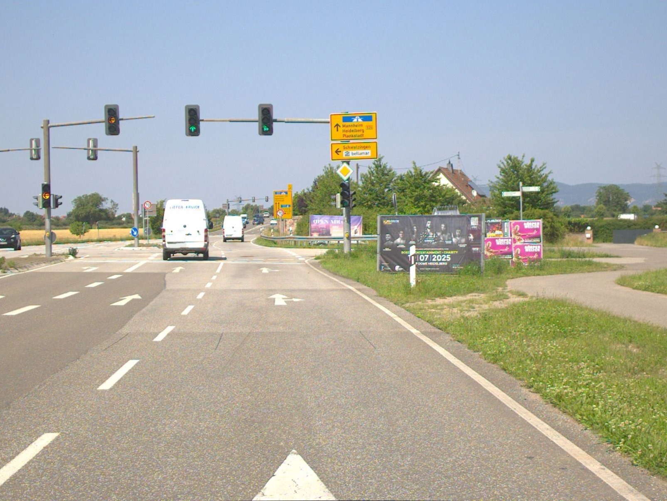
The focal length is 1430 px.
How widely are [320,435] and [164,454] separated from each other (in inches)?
53.1

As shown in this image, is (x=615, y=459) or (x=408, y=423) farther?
(x=408, y=423)

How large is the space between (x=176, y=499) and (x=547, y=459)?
8.62 feet

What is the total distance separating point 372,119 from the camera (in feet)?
207

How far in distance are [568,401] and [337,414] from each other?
2.00 metres

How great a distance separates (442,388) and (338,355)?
12.6 feet

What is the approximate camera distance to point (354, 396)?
1287 cm

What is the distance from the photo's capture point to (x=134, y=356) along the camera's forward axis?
17.0 metres

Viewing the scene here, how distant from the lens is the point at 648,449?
9.25m

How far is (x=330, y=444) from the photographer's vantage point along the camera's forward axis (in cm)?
1009

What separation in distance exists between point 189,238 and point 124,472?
172 feet

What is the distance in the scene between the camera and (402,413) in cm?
1171

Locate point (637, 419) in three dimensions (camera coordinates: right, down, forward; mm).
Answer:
(2285, 1260, 10753)

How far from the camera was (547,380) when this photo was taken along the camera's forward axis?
13642mm

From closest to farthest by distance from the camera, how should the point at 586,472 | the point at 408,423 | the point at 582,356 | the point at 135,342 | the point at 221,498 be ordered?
1. the point at 221,498
2. the point at 586,472
3. the point at 408,423
4. the point at 582,356
5. the point at 135,342

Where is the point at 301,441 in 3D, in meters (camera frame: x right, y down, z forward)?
(-0.23, 1.35, 10.20)

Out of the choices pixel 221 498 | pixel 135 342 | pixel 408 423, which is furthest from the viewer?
pixel 135 342

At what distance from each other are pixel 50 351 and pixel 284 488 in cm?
979

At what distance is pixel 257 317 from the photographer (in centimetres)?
2433

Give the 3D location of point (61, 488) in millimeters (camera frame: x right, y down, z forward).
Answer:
(-1592, 1381, 8372)

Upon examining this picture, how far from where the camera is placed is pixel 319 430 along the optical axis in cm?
1083

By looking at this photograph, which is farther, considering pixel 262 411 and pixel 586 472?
pixel 262 411

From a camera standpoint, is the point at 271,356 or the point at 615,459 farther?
the point at 271,356
